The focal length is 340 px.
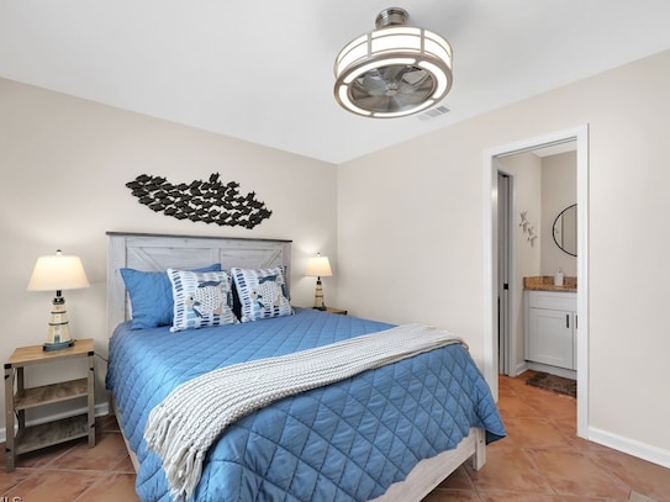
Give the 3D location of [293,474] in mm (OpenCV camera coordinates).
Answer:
(-142, 753, 1143)

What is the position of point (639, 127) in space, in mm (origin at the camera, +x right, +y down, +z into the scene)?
(1896, -767, 2164)

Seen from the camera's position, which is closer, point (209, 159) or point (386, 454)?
point (386, 454)

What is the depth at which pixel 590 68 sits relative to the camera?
2.27 metres

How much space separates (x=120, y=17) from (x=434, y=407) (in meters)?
2.54

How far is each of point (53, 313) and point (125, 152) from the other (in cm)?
136

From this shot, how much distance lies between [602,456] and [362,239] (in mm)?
2727

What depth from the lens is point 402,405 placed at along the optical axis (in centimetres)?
154

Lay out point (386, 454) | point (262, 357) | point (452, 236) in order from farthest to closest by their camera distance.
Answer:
1. point (452, 236)
2. point (262, 357)
3. point (386, 454)

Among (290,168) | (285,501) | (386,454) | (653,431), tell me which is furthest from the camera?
(290,168)

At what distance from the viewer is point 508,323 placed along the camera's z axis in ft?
11.9

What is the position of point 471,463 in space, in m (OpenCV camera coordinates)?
(0.81, 1.26, 2.03)

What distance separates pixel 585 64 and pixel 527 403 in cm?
258

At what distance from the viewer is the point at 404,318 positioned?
3547 mm

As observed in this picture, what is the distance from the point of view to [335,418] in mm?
1297

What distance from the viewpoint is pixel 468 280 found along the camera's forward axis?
2.99m

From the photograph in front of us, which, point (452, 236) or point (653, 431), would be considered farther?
point (452, 236)

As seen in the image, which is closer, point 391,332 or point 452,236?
point 391,332

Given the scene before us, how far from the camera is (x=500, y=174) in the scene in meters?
3.64

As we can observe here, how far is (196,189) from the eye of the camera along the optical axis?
320 centimetres

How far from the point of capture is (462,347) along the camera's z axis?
2.04 metres

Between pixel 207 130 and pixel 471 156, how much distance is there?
2432 millimetres

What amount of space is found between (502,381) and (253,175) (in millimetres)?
3298
